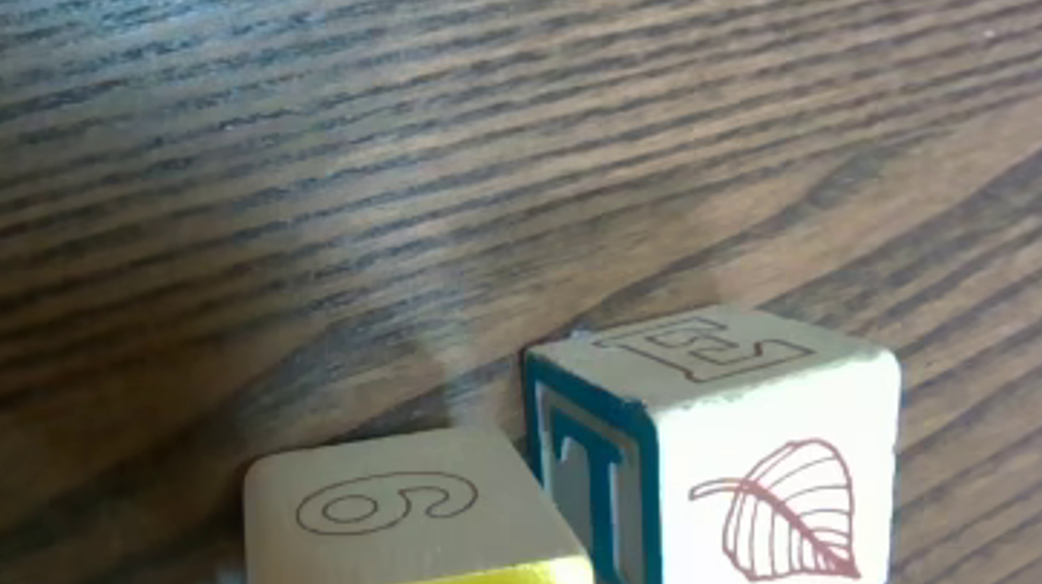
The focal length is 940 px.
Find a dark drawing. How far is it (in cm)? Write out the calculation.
Position in the image: (364, 504)
Edge pixels: (297, 516), (473, 487)
Size in pixels = sqrt((473 - 297)**2 + (516 - 487)**2) = 178 px
Physical size ~ 1.8 cm
Depth = focal length * physical size / size in pixels = 940 * 1.8 / 178 = 9.5 cm
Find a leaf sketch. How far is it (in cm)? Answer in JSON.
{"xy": [793, 496], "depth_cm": 9.6}
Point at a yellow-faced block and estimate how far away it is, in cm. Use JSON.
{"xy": [413, 553], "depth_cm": 8.3}
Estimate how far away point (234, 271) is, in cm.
10.1
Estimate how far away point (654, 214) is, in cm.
11.6
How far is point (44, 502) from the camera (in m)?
0.101
